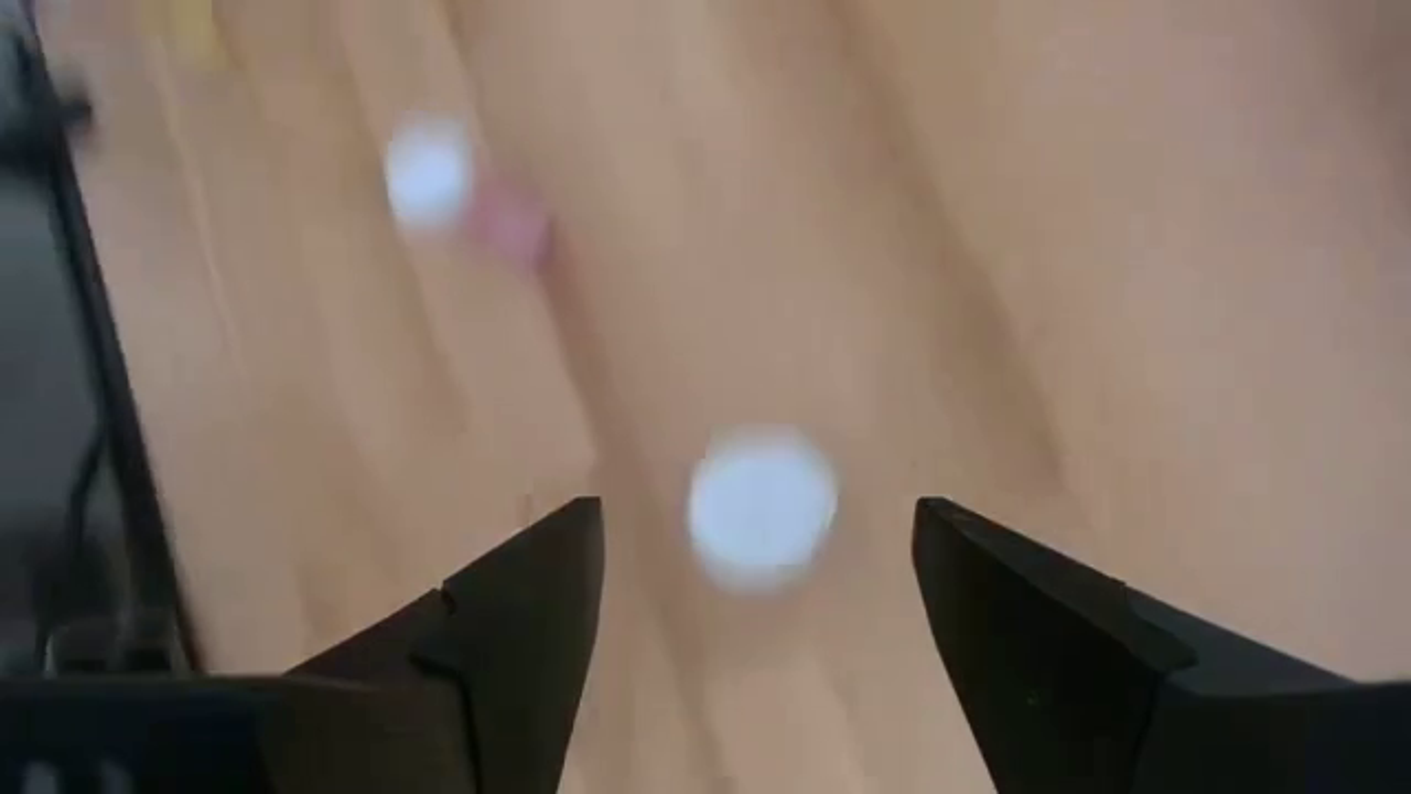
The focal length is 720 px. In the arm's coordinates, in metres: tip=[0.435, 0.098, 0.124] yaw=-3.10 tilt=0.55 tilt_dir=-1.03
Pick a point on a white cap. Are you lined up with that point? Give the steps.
White cap: pixel (761, 506)
Spot straight below the gripper: (842, 506)
Offset right in the image ≈ -0.027 m
Offset up in the image ≈ 0.000 m
Image right, in the arm's axes = (cos(yaw), sin(yaw)) = (cos(-3.10), sin(-3.10)) = (-0.999, -0.042)
Image up, in the arm's axes = (-sin(yaw), cos(yaw)) = (0.042, -0.999)
Move = offset right × image right + offset up × image up = -0.027 × (-0.999, -0.042) + 0.000 × (0.042, -0.999) = (0.027, 0.001) m
New position = tip + move = (0.435, 0.098) + (0.027, 0.001) = (0.462, 0.099) m
Length of the move = √(0.027² + 0.001²) = 0.027 m
Lined up (within 0.02 m)? 0.027 ≥ 0.02, so no
